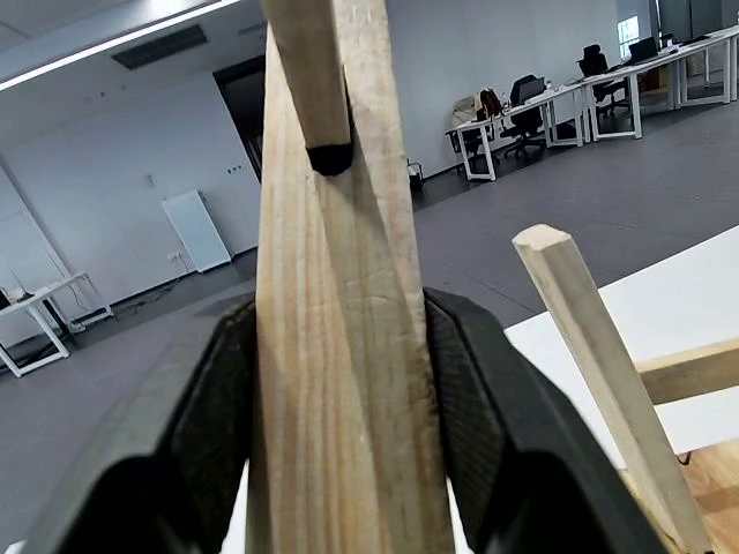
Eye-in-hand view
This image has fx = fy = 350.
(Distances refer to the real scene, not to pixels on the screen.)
Q1. Based on this photo, what's the distance between the point at (262, 371) and the point at (714, 513)? Roughly is fine.
A1. Approximately 13 in.

Q2. Work out how far the point at (262, 371) is from the camera's viewpoint. Roughly is fine.
A2. Approximately 3 in.

Q3. Report the depth value at the point at (440, 491). Roughly is fine.
A3. Approximately 3 in.

Q4. Need depth of the point at (285, 161) from the camera. Roughly is fine.
A4. Approximately 4 in.

Q5. Give me the range from the camera to the point at (714, 513). Roughly is fine.
A5. Approximately 9 in.

Q6. Camera-to-point at (259, 352) range? Roughly is fine.
A6. Approximately 3 in.

Q7. Can you estimate how far the point at (440, 491) is from the point at (285, 161)? Roughly is fine.
A7. Approximately 3 in.

Q8. Any idea how far the point at (432, 493) is from the point at (381, 276)? Roughly is fine.
A8. Approximately 2 in.

